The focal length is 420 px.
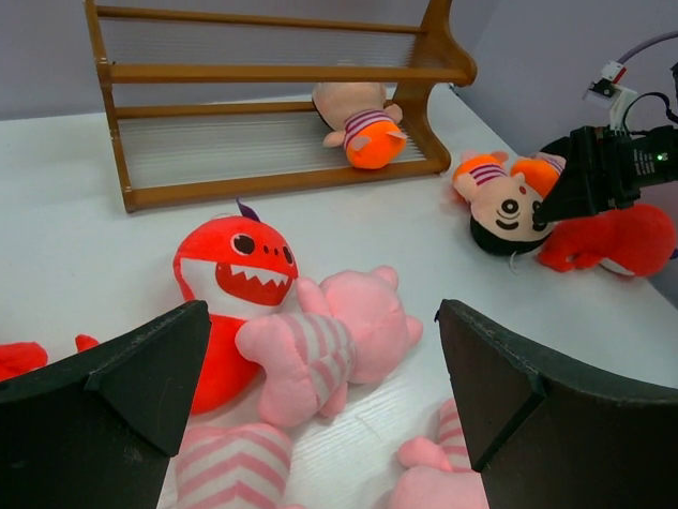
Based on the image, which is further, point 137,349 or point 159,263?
point 159,263

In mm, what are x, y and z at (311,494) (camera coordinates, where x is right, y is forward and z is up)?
(-25, 367, -214)

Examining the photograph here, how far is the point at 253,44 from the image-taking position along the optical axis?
0.597m

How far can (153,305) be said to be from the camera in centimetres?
44.1

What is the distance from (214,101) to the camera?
672 millimetres

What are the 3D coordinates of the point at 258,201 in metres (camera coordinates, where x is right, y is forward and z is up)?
(-0.109, 0.571, 0.071)

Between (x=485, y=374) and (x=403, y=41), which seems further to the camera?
(x=403, y=41)

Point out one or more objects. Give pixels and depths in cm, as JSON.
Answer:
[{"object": "pink striped animal", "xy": [316, 352], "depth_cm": 34.3}, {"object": "red shark", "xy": [232, 279], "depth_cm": 38.8}]

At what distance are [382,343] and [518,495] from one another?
31.9cm

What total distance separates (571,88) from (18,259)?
0.883m

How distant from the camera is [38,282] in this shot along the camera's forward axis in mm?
425

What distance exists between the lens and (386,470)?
1.297 ft

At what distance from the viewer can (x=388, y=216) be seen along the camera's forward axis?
0.616 metres

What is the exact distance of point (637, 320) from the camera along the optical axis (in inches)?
24.06

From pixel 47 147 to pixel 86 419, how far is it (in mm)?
589

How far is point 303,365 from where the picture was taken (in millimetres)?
337

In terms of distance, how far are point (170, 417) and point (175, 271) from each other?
12.05 inches

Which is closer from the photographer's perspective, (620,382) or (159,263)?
(620,382)
